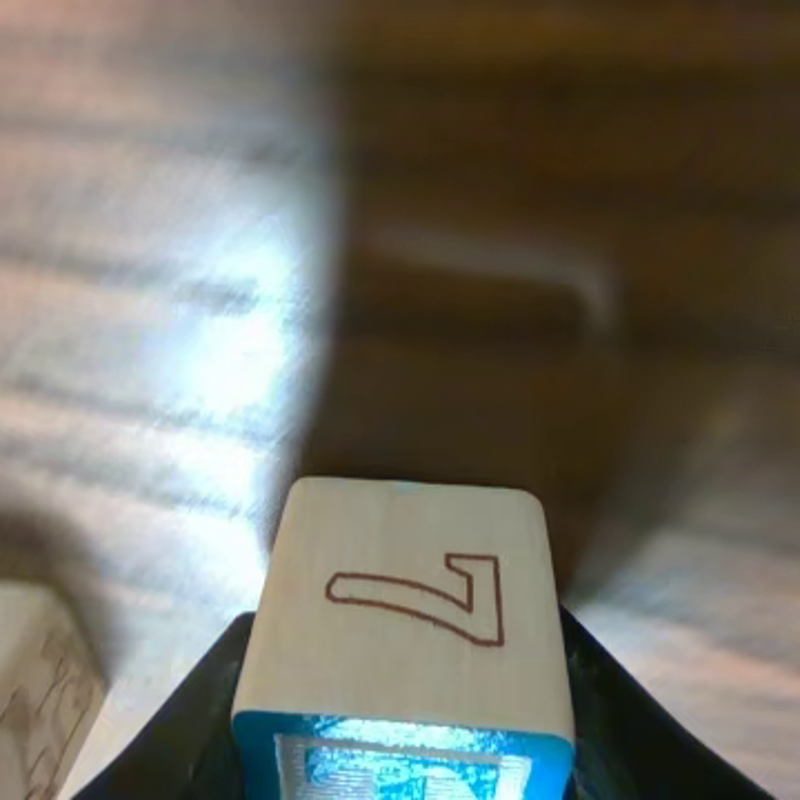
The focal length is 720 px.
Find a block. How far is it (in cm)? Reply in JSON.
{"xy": [401, 690], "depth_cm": 6.6}
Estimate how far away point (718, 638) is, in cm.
9.5
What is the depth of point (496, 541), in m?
0.08
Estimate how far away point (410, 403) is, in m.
0.08
